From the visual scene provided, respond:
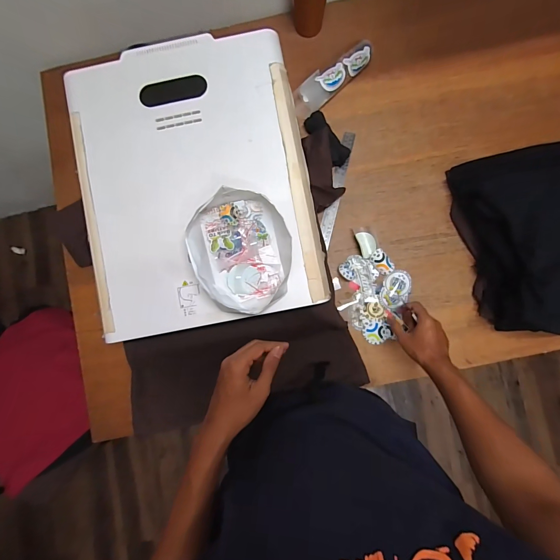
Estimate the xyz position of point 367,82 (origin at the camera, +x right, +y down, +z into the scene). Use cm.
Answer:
(20.5, -46.0, 72.3)

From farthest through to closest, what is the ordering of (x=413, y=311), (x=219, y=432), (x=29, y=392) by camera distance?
(x=29, y=392) → (x=413, y=311) → (x=219, y=432)

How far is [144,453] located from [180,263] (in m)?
1.254

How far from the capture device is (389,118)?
712mm

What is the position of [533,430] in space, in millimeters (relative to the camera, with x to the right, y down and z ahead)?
(1130, 670, 1383)

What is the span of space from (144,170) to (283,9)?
1.794 ft

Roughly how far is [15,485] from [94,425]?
40.5 centimetres

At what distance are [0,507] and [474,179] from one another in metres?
2.155

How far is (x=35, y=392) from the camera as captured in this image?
0.903 meters

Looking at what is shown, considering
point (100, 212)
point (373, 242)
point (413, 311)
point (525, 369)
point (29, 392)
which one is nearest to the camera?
point (100, 212)

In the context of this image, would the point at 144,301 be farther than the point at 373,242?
No

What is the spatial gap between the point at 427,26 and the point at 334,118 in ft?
0.967

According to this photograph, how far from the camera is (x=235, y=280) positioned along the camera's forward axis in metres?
0.530

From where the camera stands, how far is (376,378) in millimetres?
680

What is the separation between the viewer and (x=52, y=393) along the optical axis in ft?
3.025

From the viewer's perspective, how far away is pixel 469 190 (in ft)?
2.060

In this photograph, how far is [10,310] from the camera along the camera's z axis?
5.068ft

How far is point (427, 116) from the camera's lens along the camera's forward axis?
27.96 inches

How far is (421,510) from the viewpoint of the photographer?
0.254 m

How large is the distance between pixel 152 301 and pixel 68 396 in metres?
0.626

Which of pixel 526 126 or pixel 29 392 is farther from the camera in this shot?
pixel 29 392

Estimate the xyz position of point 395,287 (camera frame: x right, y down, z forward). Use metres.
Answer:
(0.255, 0.017, 0.683)

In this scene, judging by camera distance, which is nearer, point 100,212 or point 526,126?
point 100,212
